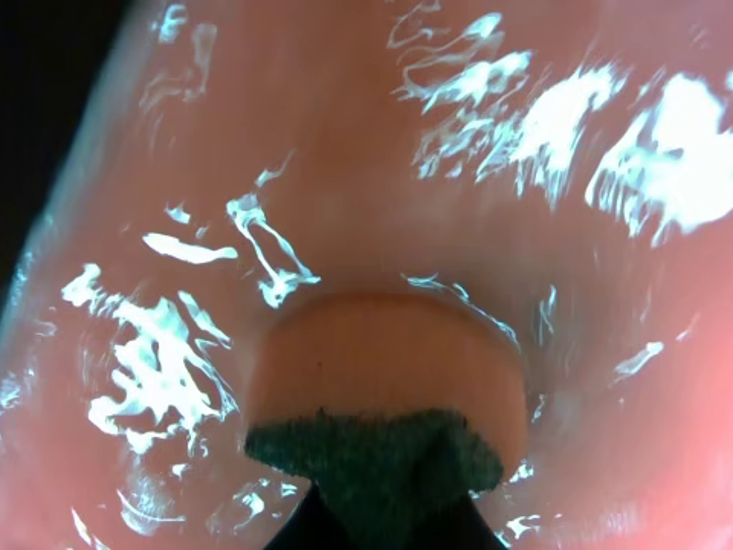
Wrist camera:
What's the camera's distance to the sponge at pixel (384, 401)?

3.1 inches

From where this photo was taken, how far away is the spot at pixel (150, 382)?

3.7 inches

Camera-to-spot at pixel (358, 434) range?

3.0 inches

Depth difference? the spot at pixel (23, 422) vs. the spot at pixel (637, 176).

0.9 inches

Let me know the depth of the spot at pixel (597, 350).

3.4 inches

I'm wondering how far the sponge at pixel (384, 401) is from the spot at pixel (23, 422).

2.9 inches

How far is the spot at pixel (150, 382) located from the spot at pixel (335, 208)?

1.9 inches

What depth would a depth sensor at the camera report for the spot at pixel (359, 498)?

2.6 inches

